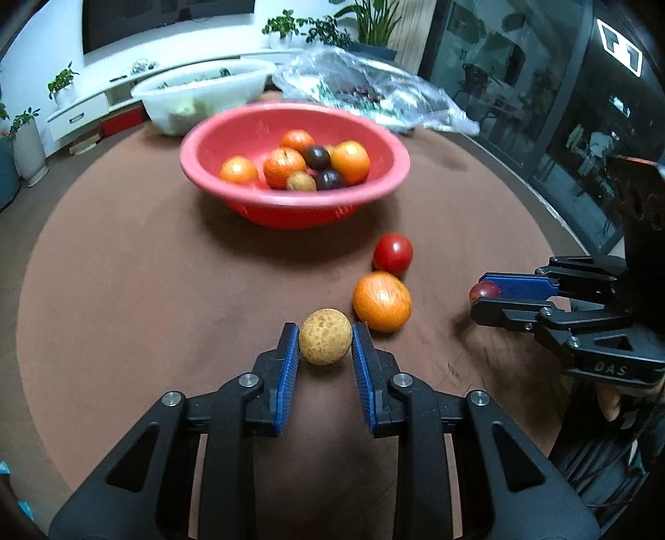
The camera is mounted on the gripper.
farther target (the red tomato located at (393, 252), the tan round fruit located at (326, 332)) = red tomato
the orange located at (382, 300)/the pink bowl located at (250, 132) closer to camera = orange
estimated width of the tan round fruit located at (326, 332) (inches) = 0.9
